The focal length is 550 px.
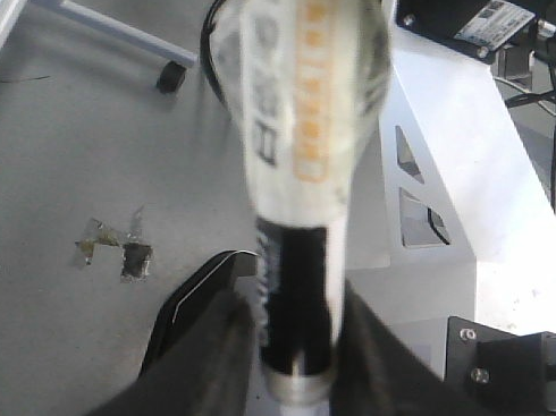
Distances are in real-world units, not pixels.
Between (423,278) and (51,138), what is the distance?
0.81 m

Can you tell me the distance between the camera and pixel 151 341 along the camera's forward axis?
101.6 cm

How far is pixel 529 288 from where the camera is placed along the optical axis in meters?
0.52

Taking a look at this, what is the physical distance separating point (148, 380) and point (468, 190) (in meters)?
0.45

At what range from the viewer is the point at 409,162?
1.656ft

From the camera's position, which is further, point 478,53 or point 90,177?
point 90,177

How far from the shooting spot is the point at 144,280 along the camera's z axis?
1.05 m

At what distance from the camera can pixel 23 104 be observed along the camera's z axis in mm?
1086

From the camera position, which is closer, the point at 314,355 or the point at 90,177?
the point at 314,355

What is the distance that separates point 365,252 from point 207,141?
43.1 centimetres

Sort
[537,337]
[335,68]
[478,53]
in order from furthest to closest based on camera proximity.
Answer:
[478,53] → [537,337] → [335,68]

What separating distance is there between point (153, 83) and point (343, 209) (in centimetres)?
117.5

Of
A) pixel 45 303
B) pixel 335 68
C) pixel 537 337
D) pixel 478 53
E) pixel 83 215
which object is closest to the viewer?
pixel 335 68

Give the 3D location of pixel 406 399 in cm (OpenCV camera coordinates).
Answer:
(1.8, 2.7, 7.7)

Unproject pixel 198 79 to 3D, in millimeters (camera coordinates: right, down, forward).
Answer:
(-178, -287, 1249)

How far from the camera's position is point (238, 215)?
116.7 centimetres

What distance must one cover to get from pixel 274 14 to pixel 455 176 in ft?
1.42

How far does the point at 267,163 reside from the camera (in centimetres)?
8.9

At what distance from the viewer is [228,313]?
10.9cm

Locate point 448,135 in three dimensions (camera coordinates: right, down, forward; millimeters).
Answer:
(145, -62, 470)

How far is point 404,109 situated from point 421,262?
7.00 inches

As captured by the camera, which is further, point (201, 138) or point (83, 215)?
point (201, 138)

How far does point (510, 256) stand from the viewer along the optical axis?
51.3 centimetres
